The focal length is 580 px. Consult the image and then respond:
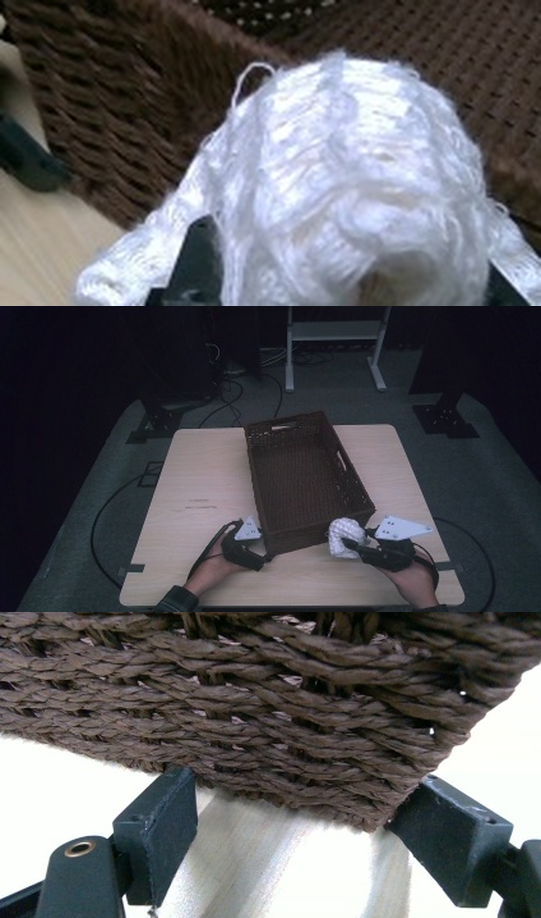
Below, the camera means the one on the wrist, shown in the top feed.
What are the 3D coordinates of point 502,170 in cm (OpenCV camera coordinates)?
(4.5, 0.4, 11.2)

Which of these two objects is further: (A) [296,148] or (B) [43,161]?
(B) [43,161]

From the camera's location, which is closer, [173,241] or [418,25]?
[173,241]

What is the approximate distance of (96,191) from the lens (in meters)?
0.256

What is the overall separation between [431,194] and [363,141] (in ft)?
0.036

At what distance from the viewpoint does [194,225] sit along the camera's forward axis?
0.092 metres

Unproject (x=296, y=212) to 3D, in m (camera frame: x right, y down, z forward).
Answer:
(0.003, 0.007, 0.067)

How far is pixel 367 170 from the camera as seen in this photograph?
0.223 feet

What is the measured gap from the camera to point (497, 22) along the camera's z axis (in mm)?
405

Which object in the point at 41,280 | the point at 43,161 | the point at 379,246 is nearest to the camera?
the point at 379,246

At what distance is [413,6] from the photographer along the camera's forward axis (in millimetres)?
416

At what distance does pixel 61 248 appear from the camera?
0.247 meters

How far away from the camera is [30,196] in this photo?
270 millimetres

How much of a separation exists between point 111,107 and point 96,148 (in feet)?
0.118

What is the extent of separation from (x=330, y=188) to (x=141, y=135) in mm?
149

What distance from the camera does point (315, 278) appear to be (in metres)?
0.063

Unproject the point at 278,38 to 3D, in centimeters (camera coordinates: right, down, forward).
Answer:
(0.5, -7.0, 36.4)

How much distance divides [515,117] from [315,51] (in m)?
0.124

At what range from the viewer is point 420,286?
0.211 ft

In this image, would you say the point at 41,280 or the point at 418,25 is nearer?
the point at 41,280

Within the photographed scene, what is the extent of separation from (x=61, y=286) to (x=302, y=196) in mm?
194

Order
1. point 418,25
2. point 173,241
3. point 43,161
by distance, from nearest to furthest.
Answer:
point 173,241 → point 43,161 → point 418,25

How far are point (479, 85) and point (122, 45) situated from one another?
237mm
